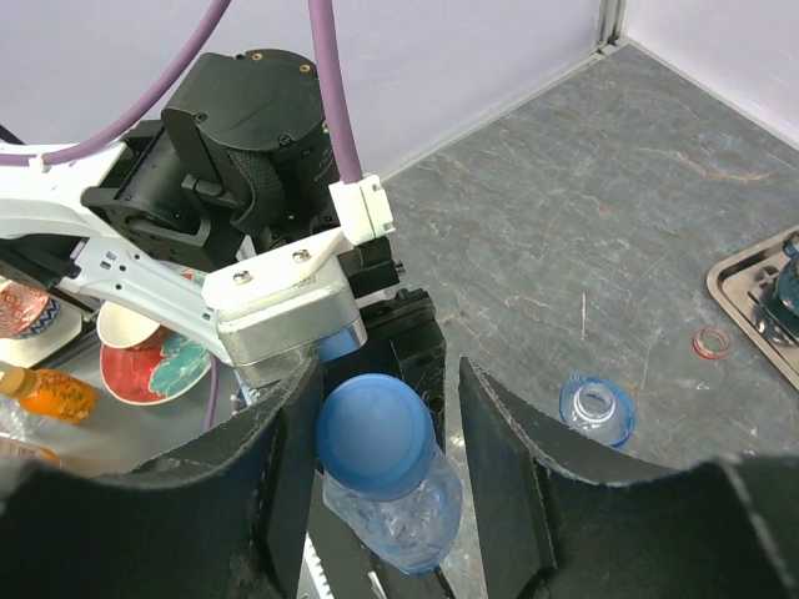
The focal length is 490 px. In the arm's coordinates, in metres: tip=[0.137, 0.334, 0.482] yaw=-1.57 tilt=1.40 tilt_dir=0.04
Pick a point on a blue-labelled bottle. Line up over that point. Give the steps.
Blue-labelled bottle: at (392, 486)
Spot straight below the gripper: (492, 526)
Offset right in the picture ≈ 0.002 m
Offset up in the picture ≈ -0.035 m, ignoring height (the point only appears above the landing spot because of the viewpoint)
Picture right, in the arm's axes = (cos(yaw), sin(yaw)) = (cos(-1.57), sin(-1.57)) = (0.001, -1.000)
Picture up, in the arm's axes = (-sin(yaw), cos(yaw)) = (1.000, 0.001)
Move = offset right × picture right + offset up × picture up = 0.002 × (0.001, -1.000) + (-0.035) × (1.000, 0.001) = (-0.035, -0.002) m
New position = tip + move = (0.137, 0.334) + (-0.035, -0.002) = (0.102, 0.332) m
Length of the move = √((-0.035)² + (-0.002)²) = 0.035 m
Already lined up (within 0.02 m)? 0.035 ≥ 0.02, so no
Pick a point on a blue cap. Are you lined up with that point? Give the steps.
Blue cap: at (376, 439)
Spot straight below the gripper: (492, 526)
Offset right in the picture ≈ -0.001 m
Offset up in the picture ≈ -0.024 m, ignoring height (the point only appears above the landing spot because of the viewpoint)
Picture right, in the arm's axes = (cos(yaw), sin(yaw)) = (cos(-1.57), sin(-1.57)) = (0.001, -1.000)
Picture up, in the arm's axes = (-sin(yaw), cos(yaw)) = (1.000, 0.001)
Move = offset right × picture right + offset up × picture up = -0.001 × (0.001, -1.000) + (-0.024) × (1.000, 0.001) = (-0.024, 0.001) m
New position = tip + move = (0.137, 0.334) + (-0.024, 0.001) = (0.113, 0.335) m
Length of the move = √((-0.024)² + 0.001²) = 0.024 m
Lined up (within 0.02 m)? 0.024 ≥ 0.02, so no
